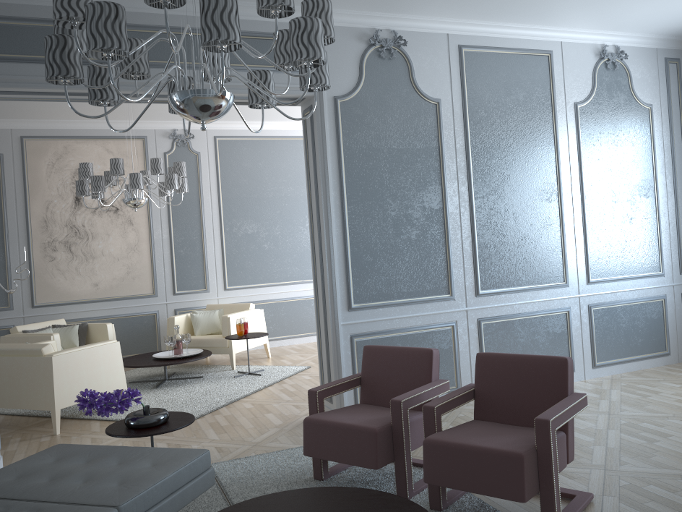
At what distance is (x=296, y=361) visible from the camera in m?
6.78

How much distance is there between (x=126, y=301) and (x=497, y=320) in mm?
4384

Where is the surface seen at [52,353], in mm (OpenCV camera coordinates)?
(-2065, 699, 4638)

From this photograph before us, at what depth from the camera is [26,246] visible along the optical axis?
22.6 ft

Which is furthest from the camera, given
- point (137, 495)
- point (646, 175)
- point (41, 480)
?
point (646, 175)

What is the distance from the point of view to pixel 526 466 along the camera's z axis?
2.41 metres

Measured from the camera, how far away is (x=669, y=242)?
5352 millimetres

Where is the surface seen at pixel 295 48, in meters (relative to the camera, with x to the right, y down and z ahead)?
(-0.15, -0.67, 2.06)

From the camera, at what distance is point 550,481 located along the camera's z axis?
2.45 meters

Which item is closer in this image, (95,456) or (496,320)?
(95,456)

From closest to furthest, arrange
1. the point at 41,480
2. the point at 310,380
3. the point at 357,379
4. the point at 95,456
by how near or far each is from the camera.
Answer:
the point at 41,480
the point at 95,456
the point at 357,379
the point at 310,380

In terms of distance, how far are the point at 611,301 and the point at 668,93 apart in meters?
1.86

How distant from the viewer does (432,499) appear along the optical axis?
2796 mm

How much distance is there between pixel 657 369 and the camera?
205 inches

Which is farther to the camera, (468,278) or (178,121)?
(178,121)

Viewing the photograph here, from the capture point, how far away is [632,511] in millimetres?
2659

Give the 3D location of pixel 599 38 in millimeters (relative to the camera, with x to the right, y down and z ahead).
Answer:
(2081, -1750, 5089)

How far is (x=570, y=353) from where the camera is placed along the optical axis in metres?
4.95

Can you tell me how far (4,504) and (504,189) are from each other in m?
3.71

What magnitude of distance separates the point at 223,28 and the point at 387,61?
277 cm

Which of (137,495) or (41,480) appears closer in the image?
(137,495)

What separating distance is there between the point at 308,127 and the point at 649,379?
10.5 feet

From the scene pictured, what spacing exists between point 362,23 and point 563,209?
6.85 ft
